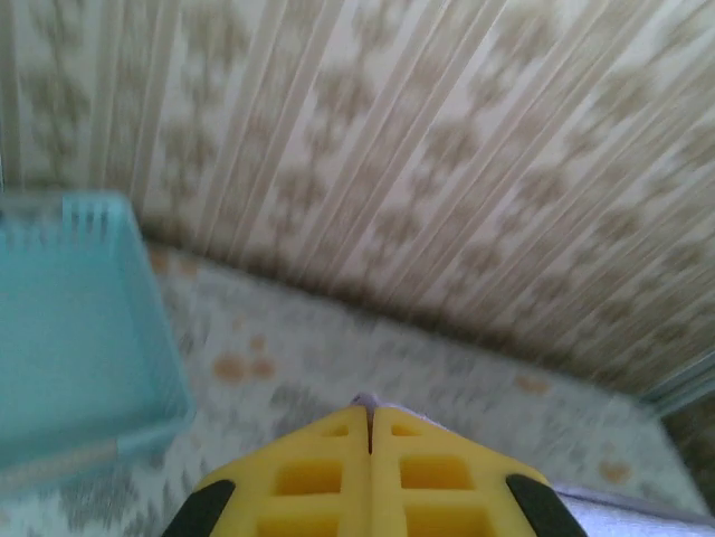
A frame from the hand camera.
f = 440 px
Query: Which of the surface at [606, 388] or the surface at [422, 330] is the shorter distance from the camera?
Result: The nearer one is the surface at [422, 330].
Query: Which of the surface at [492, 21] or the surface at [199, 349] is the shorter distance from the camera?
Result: The nearer one is the surface at [492, 21].
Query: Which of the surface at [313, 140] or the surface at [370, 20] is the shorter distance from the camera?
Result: The nearer one is the surface at [370, 20].
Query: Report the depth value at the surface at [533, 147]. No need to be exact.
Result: Approximately 52 cm.
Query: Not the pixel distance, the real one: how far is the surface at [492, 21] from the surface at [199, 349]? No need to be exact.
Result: I get 48 cm.
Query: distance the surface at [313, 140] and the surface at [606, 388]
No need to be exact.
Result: The distance is about 77 cm.
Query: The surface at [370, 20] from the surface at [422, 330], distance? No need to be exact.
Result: My estimate is 49 cm.
